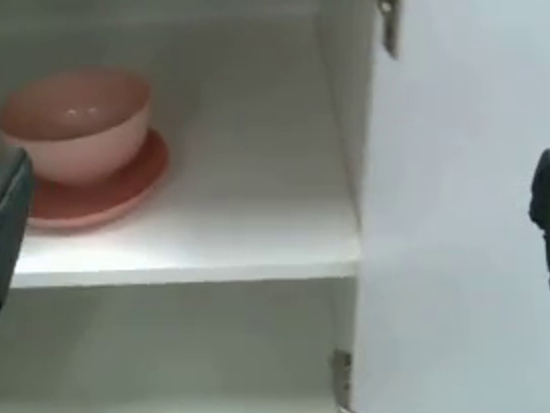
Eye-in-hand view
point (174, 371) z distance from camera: 77.0 centimetres
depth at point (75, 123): 62.5 centimetres
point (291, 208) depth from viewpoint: 56.6 centimetres
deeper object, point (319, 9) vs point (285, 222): Point (319, 9)
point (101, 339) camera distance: 80.3 centimetres
